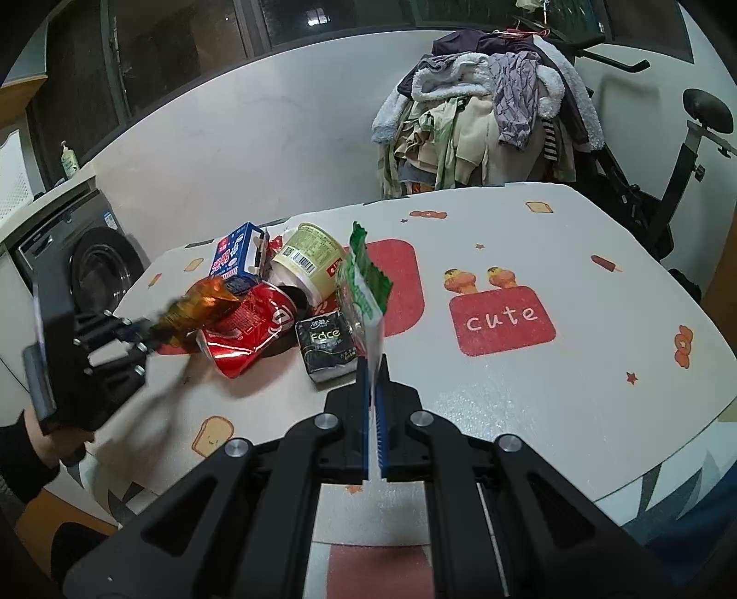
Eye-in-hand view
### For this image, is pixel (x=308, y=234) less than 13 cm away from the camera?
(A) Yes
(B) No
(B)

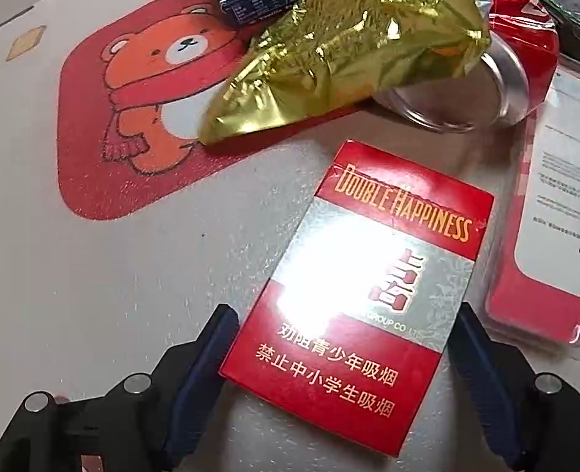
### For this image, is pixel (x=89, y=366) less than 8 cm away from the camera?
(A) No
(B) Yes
(A)

